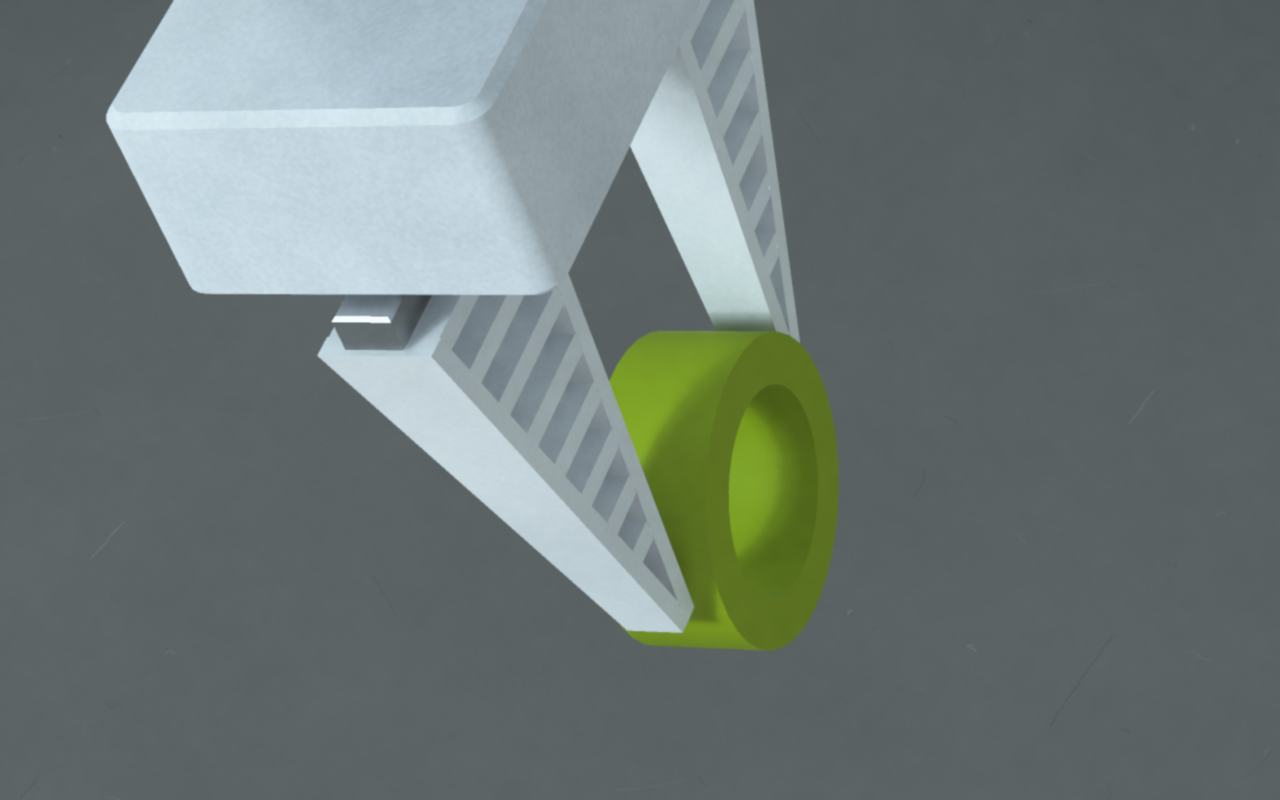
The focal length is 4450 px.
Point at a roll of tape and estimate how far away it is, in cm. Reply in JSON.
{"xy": [771, 478], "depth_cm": 68.1}
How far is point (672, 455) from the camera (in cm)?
64.5
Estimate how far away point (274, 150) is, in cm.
55.7
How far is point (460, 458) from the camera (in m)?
0.601
